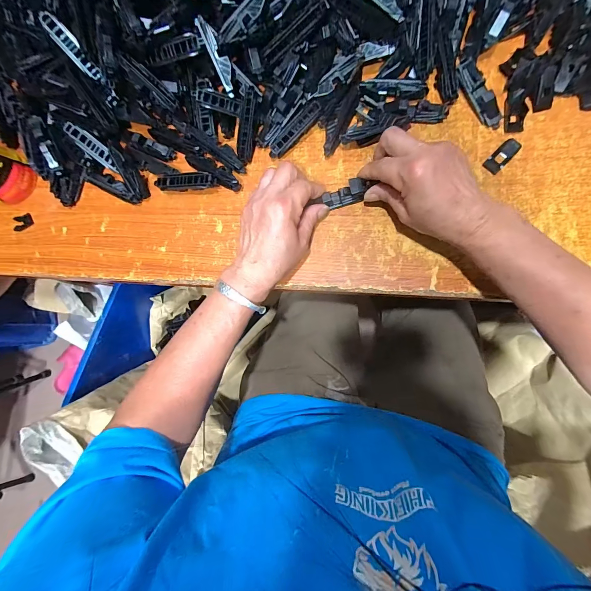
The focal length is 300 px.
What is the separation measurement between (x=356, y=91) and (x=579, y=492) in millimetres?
702

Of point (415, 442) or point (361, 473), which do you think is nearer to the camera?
point (361, 473)

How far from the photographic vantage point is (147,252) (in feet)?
1.274

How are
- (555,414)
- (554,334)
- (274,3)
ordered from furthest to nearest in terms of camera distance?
(555,414) → (274,3) → (554,334)

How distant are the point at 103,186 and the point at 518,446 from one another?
2.877ft

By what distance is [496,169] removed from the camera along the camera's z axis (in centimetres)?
33.7

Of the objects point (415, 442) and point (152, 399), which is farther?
point (415, 442)

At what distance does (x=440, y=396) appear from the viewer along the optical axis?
0.433m

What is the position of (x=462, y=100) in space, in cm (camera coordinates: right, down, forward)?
(19.3, -22.5, 35.0)

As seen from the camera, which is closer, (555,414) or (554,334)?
(554,334)

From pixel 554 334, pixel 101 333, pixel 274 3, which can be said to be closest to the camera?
pixel 554 334

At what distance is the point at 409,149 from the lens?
0.283m

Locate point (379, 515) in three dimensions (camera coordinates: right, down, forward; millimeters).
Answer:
(68, 177, 245)

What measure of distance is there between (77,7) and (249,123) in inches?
9.02

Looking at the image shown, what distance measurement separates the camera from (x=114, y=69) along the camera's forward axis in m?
0.347

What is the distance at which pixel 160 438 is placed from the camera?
0.927 ft

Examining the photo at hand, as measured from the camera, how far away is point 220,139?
1.270 ft

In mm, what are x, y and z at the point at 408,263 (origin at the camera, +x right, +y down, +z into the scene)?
(128, -36, 343)

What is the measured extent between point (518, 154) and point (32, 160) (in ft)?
1.998

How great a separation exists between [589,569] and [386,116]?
0.615 meters

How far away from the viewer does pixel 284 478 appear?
0.267 m

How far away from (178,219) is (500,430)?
20.58 inches

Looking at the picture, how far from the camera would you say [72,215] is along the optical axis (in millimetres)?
411
